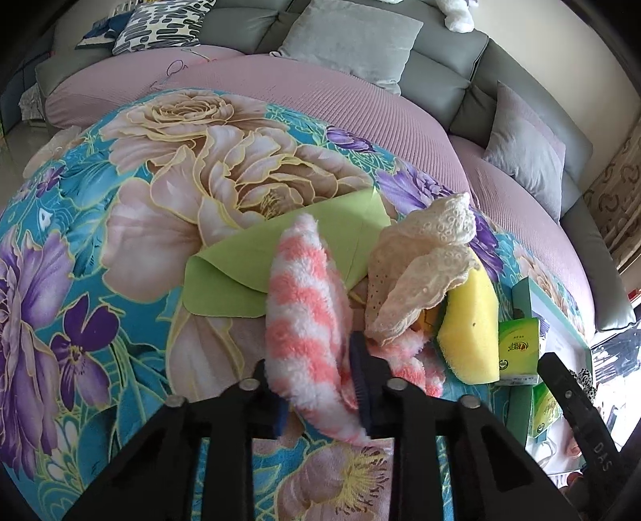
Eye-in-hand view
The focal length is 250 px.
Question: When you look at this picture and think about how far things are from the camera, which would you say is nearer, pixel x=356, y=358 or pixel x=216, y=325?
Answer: pixel x=356, y=358

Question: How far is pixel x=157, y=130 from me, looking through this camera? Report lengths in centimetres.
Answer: 19.3 cm

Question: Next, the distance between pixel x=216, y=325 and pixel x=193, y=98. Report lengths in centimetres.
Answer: 33.4 cm

